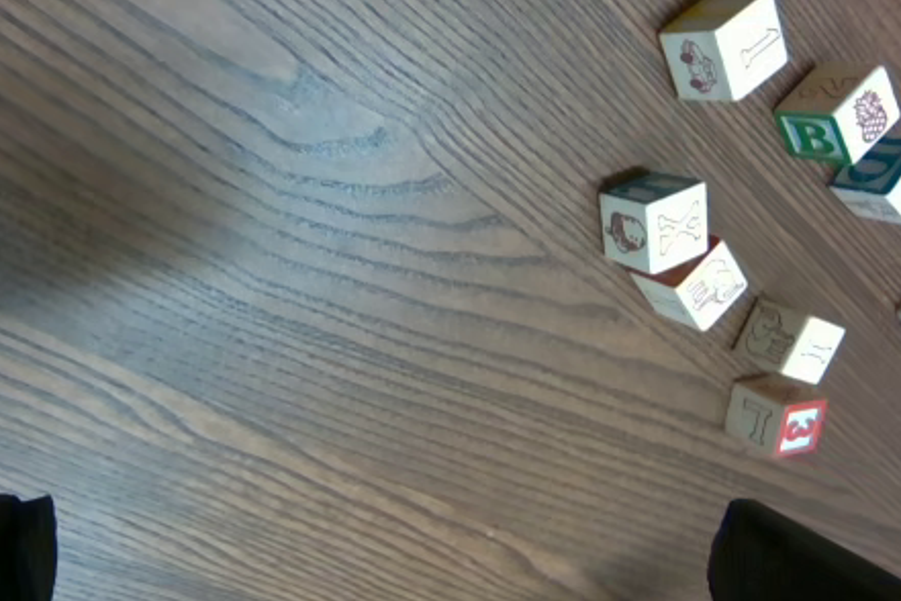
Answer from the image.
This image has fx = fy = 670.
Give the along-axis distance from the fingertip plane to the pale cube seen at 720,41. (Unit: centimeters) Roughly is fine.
20
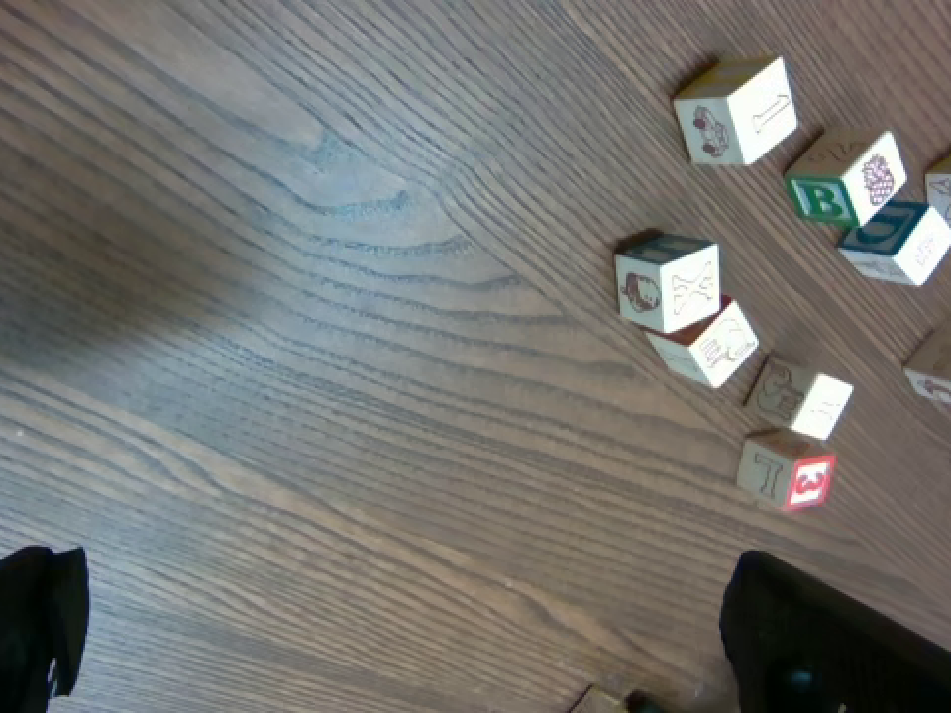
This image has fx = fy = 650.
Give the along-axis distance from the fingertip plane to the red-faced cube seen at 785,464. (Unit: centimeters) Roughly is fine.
20
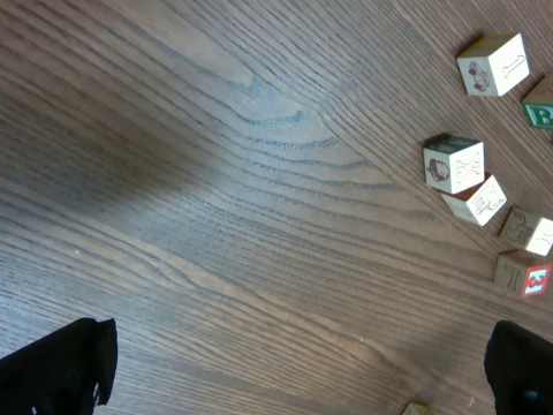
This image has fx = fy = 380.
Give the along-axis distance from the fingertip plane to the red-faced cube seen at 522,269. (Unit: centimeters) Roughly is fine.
20
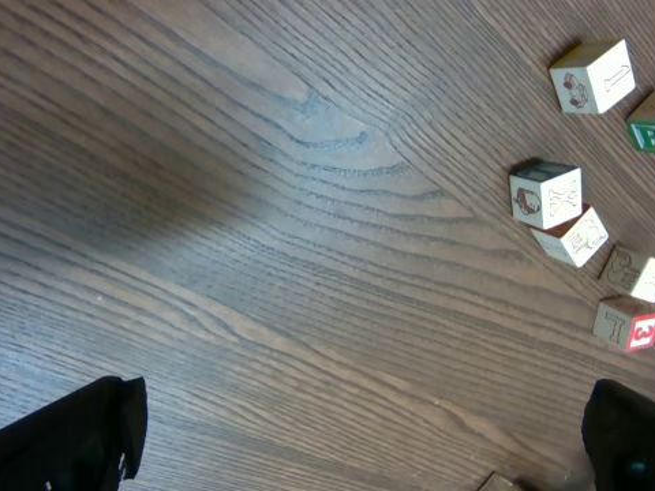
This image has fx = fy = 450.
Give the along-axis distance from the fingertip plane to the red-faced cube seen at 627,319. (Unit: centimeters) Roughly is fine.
20
